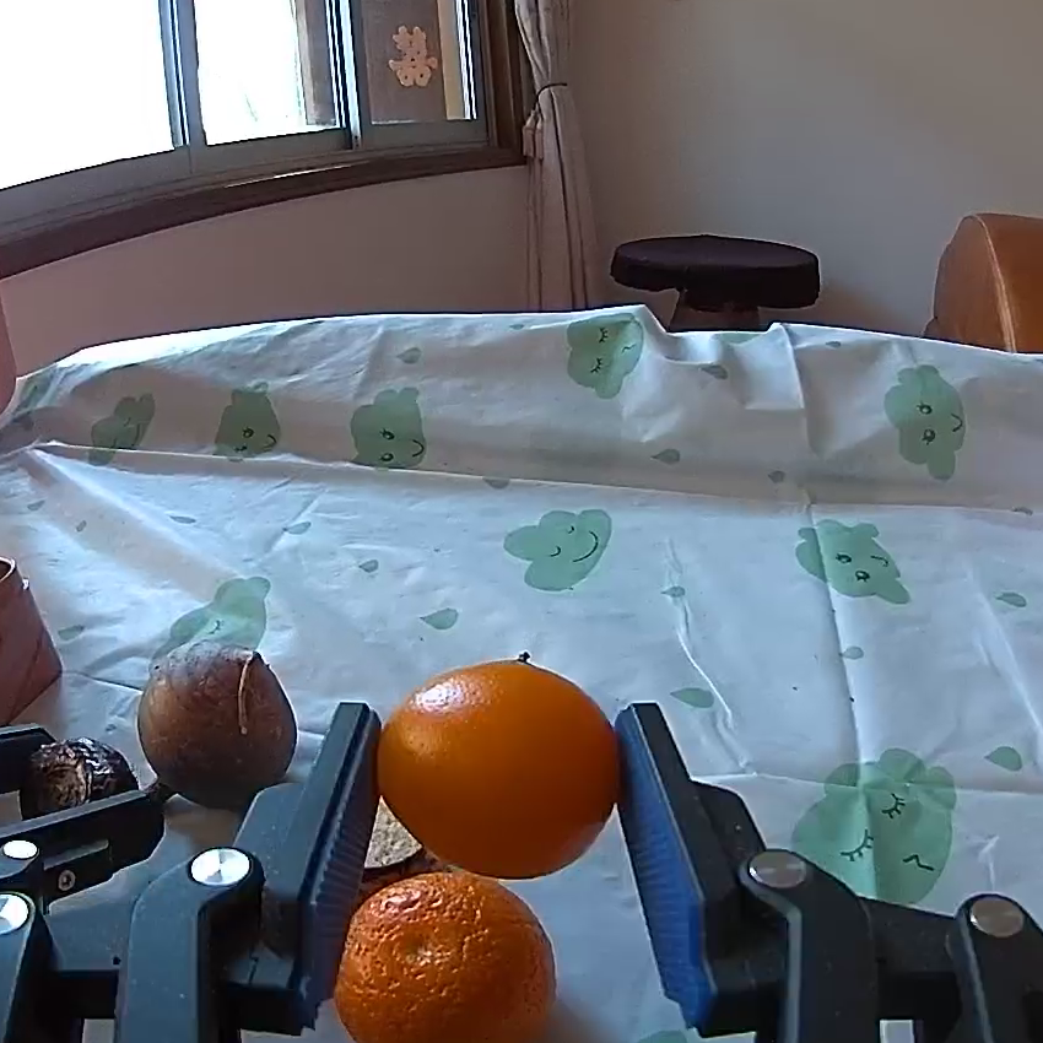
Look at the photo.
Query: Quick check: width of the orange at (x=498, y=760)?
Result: around 0.036 m
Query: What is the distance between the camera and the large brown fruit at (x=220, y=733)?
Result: around 0.184 m
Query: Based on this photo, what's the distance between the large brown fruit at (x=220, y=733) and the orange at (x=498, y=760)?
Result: around 0.109 m
